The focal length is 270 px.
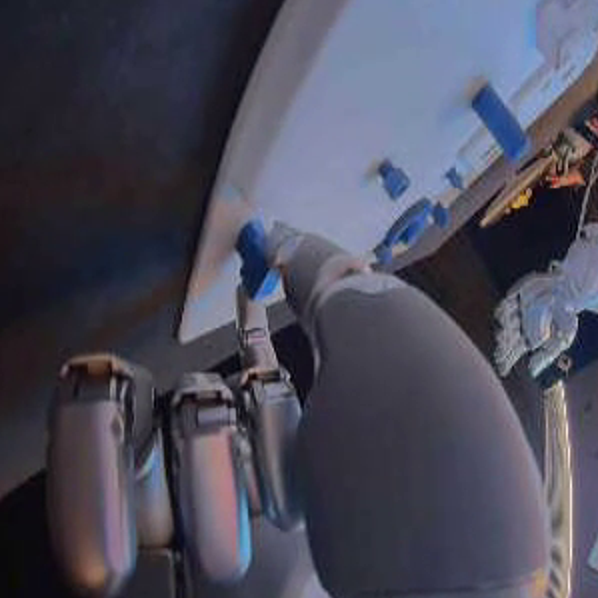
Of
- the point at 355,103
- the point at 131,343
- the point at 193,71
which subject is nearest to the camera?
the point at 193,71

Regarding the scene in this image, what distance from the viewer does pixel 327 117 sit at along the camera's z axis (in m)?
0.085

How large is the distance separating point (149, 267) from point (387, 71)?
0.114 metres

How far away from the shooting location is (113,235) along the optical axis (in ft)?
0.286

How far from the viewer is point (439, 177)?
0.239 m

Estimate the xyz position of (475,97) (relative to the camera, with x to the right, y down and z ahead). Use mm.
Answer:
(96, -96, 120)

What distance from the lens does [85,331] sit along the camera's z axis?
109 millimetres

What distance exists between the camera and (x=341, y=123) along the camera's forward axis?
0.091 metres

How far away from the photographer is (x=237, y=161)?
9.3 centimetres

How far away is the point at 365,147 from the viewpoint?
112 millimetres

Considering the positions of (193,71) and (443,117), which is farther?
(443,117)

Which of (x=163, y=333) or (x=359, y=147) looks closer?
(x=359, y=147)

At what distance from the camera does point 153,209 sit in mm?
93

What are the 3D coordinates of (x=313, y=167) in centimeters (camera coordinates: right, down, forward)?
(0.5, -4.2, 10.3)

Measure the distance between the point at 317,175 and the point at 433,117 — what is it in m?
0.071

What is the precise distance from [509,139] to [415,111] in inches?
2.39

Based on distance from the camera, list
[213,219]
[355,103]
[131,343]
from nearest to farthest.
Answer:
1. [355,103]
2. [213,219]
3. [131,343]

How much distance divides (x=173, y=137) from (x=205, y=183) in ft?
0.082

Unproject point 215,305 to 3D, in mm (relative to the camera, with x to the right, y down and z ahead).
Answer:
(-55, 2, 174)

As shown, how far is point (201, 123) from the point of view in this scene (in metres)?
0.081

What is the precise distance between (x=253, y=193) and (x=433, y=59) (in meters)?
0.081

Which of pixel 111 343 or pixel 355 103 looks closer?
pixel 355 103

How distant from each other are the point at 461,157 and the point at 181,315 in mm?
258
